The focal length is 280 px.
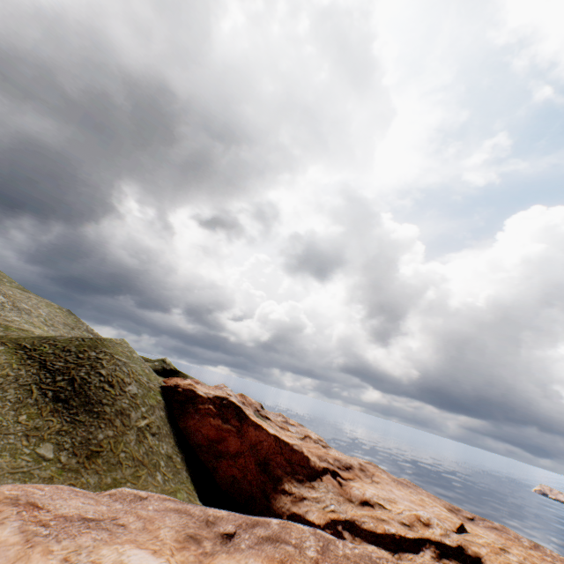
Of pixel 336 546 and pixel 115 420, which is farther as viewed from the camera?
pixel 115 420

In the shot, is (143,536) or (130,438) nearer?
(143,536)

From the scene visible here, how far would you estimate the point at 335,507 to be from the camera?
33.2 metres

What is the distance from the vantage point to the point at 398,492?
44.1 m

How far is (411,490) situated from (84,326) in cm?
7395

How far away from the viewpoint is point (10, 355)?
2923 cm

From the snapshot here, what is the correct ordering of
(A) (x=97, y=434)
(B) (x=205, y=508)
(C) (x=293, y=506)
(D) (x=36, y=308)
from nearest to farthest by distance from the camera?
(B) (x=205, y=508) < (A) (x=97, y=434) < (C) (x=293, y=506) < (D) (x=36, y=308)

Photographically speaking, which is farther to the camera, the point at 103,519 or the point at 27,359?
the point at 27,359

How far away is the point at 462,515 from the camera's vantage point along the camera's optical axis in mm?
48562

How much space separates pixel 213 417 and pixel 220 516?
15395 mm

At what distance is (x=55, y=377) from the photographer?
28.5 metres

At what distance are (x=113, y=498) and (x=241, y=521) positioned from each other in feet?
31.8

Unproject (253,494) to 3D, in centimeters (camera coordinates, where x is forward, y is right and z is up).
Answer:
(3191, -324, -2408)

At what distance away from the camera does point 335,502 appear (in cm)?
3534

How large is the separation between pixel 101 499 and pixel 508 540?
60309 millimetres

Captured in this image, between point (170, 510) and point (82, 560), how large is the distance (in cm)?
733

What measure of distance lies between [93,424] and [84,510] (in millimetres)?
10187

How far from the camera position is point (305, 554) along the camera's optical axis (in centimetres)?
2041

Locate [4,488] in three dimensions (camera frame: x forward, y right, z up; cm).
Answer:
(1669, -1640, -1223)

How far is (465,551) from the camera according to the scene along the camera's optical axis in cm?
3061

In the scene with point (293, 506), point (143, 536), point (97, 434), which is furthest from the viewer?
point (293, 506)

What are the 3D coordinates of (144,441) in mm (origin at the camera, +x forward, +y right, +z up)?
(28750, -14061, -16307)

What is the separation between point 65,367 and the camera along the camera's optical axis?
30.5 m
